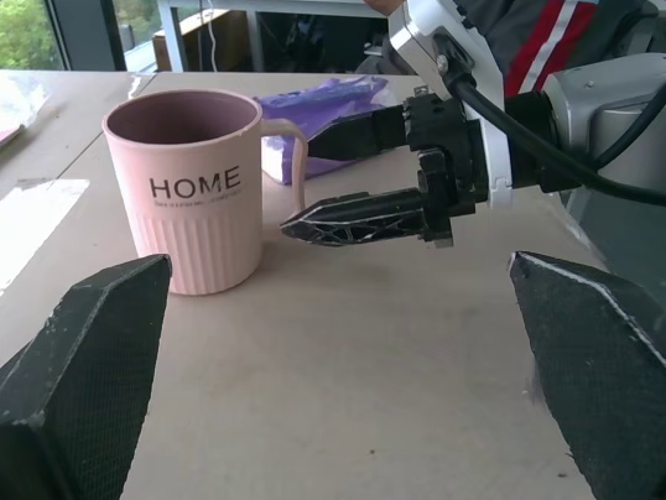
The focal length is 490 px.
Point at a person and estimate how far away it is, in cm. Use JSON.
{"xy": [520, 4], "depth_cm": 81.2}
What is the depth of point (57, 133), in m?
0.511
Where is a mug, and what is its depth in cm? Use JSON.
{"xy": [198, 196], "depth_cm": 25.0}
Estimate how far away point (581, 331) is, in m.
0.077
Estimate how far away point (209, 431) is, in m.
0.228
